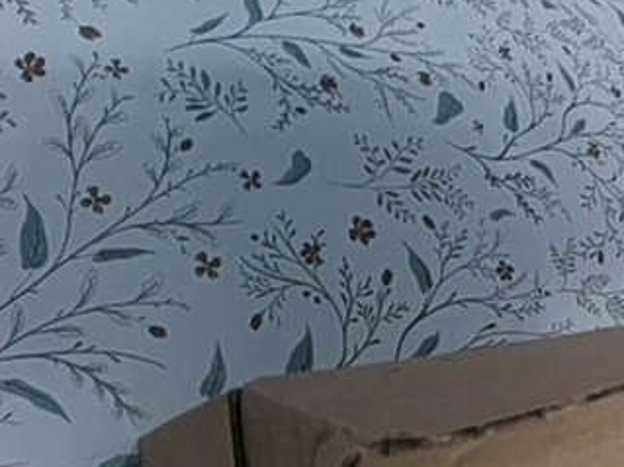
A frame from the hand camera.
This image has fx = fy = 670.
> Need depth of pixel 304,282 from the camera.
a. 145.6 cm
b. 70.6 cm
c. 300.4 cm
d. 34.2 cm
d.
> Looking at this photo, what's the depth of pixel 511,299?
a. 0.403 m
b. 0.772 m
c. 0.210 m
a.
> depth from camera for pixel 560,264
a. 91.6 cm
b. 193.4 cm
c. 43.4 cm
c.
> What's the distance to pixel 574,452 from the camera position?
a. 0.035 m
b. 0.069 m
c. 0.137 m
c.
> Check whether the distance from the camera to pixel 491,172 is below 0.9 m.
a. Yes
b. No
a.
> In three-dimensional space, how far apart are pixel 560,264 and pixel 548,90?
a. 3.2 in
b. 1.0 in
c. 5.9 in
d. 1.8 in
c.
